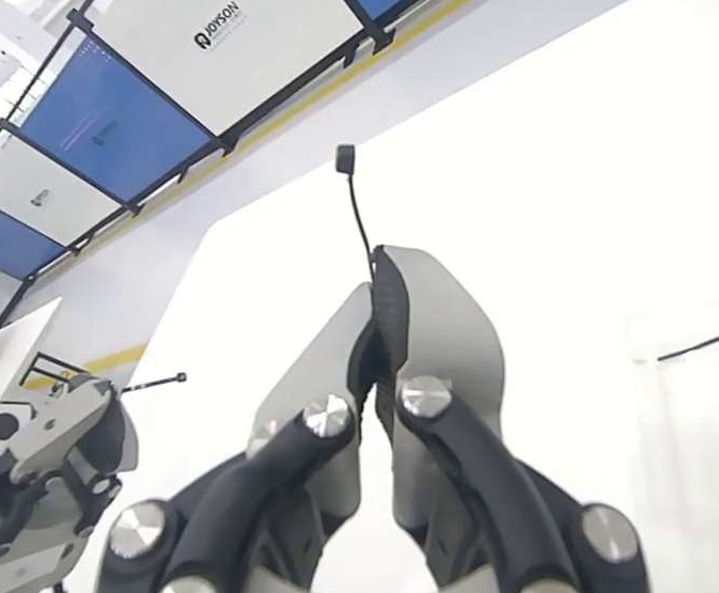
Query: What depth would a depth sensor at the camera report for the surface at (139,78)?
(1) 3.05 m (2) 1.62 m
Result: (1) 3.05 m
Query: closest to cam between the surface at (665,510) and the surface at (106,307)?
(1) the surface at (106,307) (2) the surface at (665,510)
Result: (2) the surface at (665,510)
Query: what depth is the surface at (308,68) at
(1) 4.35 m (2) 10.52 m (3) 6.77 m (4) 2.80 m
Result: (4) 2.80 m
Query: Please report the distance between the lens and the surface at (277,238).
(1) 0.24 m (2) 0.66 m (3) 0.40 m
Result: (2) 0.66 m
Query: does the surface at (229,177) sit further than 2 m away from the lens
(1) Yes (2) No
Result: (1) Yes
